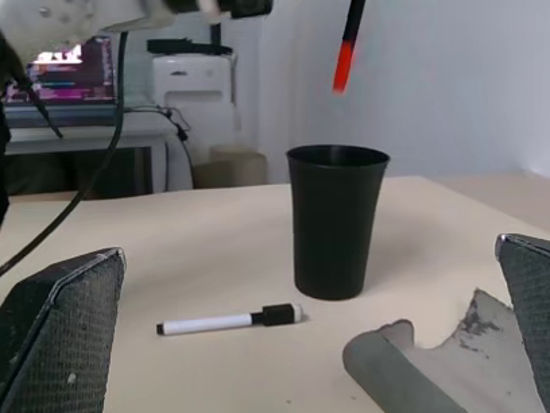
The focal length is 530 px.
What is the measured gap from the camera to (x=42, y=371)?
2.52 inches

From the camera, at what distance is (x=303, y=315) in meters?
0.41

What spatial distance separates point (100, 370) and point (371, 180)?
1.125ft

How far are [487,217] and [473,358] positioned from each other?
336 mm

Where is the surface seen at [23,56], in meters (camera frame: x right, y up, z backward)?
(-0.145, 0.087, -0.306)

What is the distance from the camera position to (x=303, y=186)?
0.40m

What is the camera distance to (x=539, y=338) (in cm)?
8.7

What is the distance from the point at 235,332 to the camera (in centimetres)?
38.9

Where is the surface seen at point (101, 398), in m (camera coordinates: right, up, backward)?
(-0.028, -0.031, -0.083)

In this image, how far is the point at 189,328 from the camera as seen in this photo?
383mm

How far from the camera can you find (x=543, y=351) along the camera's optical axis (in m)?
0.09

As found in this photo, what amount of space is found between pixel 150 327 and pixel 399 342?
0.18m

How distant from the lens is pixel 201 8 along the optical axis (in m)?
0.34

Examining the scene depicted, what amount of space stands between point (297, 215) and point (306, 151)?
0.06m

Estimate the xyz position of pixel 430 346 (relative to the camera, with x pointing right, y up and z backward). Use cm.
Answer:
(11.2, -10.0, -38.0)

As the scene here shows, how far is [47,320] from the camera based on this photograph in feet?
0.22
